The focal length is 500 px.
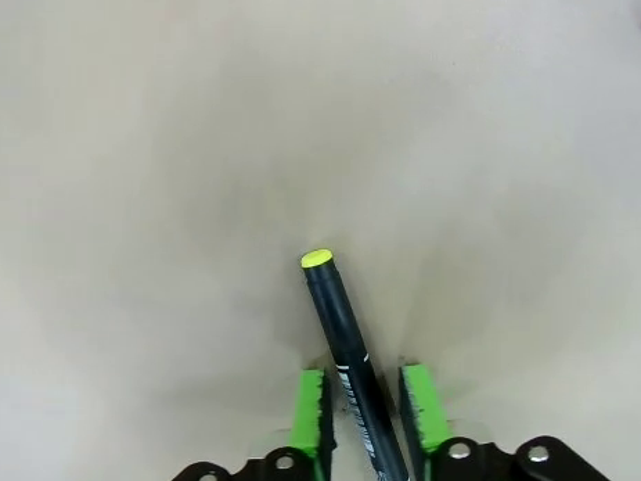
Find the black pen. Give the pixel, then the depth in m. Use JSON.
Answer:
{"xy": [349, 354], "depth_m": 0.144}

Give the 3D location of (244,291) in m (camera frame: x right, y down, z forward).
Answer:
(-0.024, 0.016, 0.153)

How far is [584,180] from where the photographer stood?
0.13 meters

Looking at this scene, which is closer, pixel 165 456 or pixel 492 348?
pixel 492 348

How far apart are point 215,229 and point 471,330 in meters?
0.09

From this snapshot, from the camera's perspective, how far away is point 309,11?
0.13 metres

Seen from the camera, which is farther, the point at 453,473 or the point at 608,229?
the point at 608,229

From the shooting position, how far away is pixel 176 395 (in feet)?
0.55

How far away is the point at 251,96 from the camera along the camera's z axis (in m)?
0.14

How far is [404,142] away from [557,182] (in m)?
0.05

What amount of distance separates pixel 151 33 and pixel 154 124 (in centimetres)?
2.7

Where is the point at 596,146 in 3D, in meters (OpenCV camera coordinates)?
(0.081, -0.028, 0.131)

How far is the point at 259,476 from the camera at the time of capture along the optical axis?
0.331 ft

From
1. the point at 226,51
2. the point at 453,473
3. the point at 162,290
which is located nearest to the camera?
the point at 453,473

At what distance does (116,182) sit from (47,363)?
81 millimetres

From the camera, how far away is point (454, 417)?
0.16m

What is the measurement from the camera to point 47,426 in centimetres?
18.0

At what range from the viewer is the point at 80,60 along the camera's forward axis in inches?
5.45
